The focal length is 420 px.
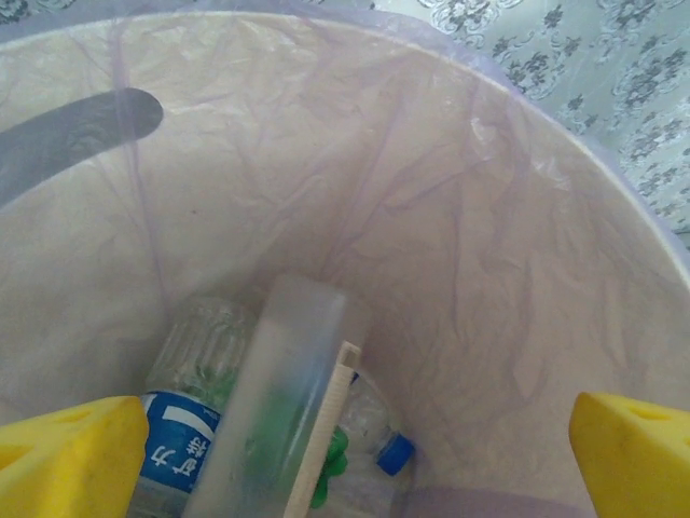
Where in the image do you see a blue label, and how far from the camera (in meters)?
[178,453], 0.238 meters

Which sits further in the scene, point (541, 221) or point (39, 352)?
point (39, 352)

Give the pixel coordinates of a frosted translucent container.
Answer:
[275, 399]

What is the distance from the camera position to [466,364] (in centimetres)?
25.0

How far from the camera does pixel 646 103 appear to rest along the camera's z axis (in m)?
0.337

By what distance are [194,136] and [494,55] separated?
19.1cm

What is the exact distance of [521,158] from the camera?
6.56 inches

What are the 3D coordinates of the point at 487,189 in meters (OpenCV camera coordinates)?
(0.061, -0.031, 0.187)

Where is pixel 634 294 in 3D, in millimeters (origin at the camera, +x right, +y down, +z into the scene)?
(93, 11, 138)

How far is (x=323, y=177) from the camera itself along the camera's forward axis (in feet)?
0.792

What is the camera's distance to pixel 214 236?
26.9 centimetres

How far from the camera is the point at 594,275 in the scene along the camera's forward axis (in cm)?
15.5

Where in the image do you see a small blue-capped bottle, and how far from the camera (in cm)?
(396, 451), 33.8 cm

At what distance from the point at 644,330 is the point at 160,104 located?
21.1 cm

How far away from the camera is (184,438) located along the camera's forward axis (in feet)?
0.800

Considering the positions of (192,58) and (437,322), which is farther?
(437,322)

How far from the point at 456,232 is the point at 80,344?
21.8cm

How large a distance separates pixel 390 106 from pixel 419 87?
1.8 centimetres

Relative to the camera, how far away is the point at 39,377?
0.215 metres

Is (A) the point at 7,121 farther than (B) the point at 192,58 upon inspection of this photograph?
No
